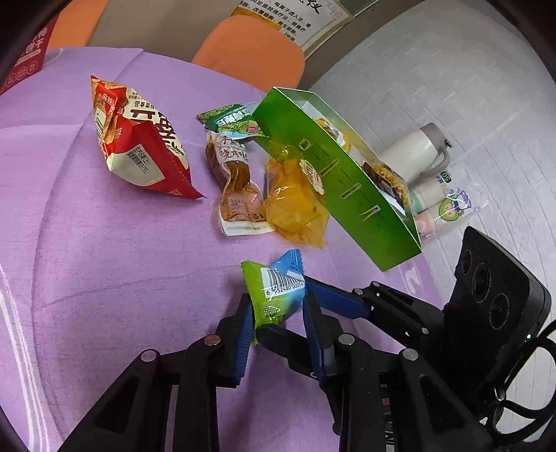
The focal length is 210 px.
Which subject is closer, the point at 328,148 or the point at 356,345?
the point at 356,345

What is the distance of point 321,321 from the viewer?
0.302 feet

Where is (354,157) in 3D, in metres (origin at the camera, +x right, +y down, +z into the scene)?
(0.152, -0.177, 0.390)

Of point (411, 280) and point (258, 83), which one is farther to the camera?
point (258, 83)

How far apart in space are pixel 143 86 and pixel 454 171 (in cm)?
68.9

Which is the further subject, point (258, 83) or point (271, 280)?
point (258, 83)

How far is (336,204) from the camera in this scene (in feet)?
0.828

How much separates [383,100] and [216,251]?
2.824 ft

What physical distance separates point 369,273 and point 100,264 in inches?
10.90

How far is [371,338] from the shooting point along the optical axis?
0.202 meters

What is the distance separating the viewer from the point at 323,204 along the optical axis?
0.176 m

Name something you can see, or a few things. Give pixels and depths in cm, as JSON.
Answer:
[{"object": "small green packet", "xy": [232, 120], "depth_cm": 18.2}, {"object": "yellow packet", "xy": [295, 201], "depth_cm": 16.2}, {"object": "brown packet", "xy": [236, 181], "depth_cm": 15.7}, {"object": "open green box", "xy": [347, 194], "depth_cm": 23.8}, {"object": "red bag", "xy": [138, 146], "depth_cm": 7.3}, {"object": "white flask", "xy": [413, 153], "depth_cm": 46.0}]

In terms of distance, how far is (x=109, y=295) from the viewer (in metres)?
0.083

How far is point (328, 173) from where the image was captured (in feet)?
0.759

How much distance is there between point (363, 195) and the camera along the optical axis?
230 millimetres

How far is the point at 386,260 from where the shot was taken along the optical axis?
0.896 ft

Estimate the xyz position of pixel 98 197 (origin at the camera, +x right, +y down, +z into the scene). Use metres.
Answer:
(-0.114, -0.030, 0.097)

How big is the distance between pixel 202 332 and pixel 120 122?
0.121 m
